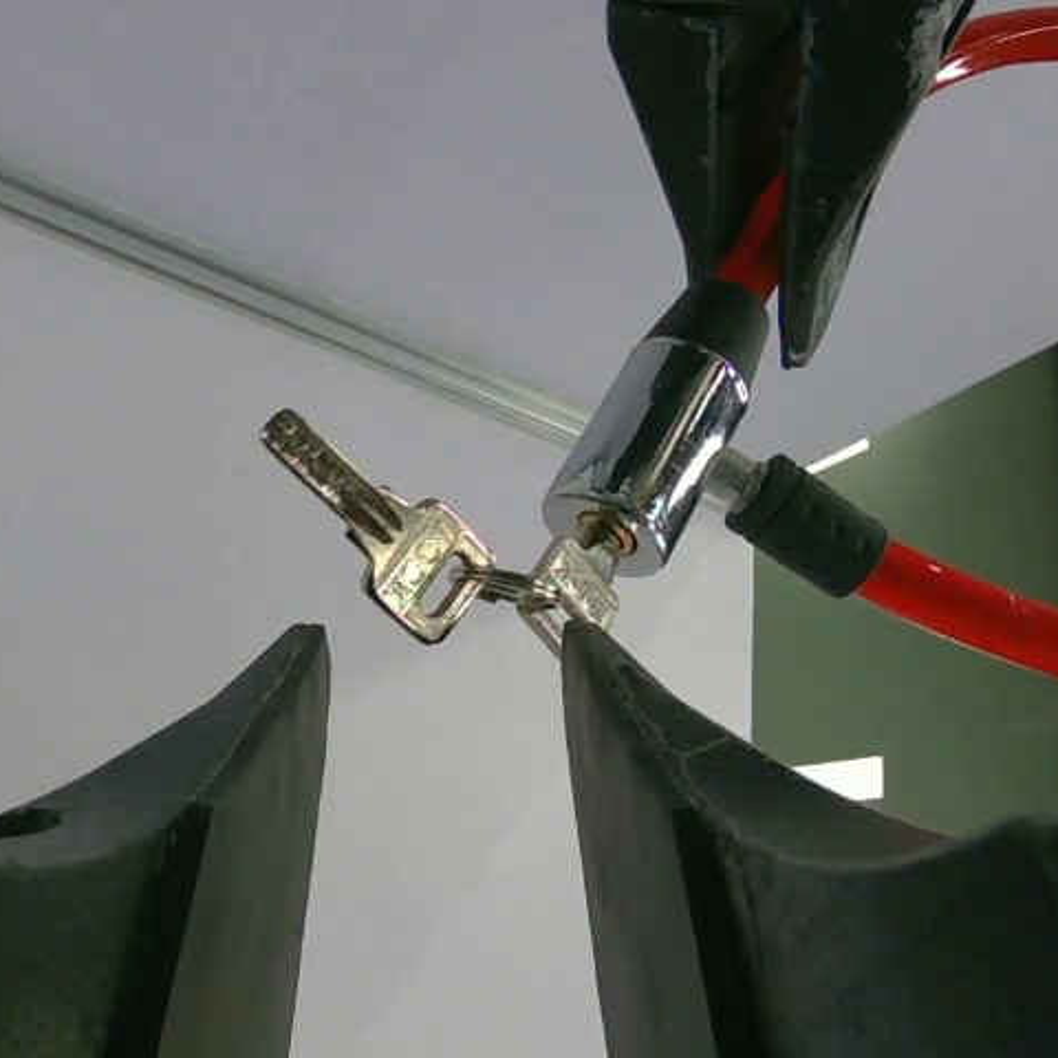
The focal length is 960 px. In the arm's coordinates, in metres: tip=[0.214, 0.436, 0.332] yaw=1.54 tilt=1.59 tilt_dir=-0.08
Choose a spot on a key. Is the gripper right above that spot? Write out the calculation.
Key: pixel (411, 541)
Where the gripper would land: (390, 623)
Error right in the image ≈ 0.006 m
Error up in the image ≈ -0.012 m (measured parallel to the ground, though from here the point appears above the landing spot)
Image right, in the arm's axes = (cos(yaw), sin(yaw)) = (cos(1.54), sin(1.54)) = (0.031, 1.000)
Image up, in the arm's axes = (-sin(yaw), cos(yaw)) = (-1.000, 0.031)
Move = error right × image right + error up × image up = 0.006 × (0.031, 1.000) + (-0.012) × (-1.000, 0.031) = (0.012, 0.006) m
New position = tip + move = (0.214, 0.436) + (0.012, 0.006) = (0.226, 0.442) m
Distance to move = √(0.012² + 0.006²) = 0.013 m
Lined up (within 0.02 m)? 0.013 < 0.02, so yes
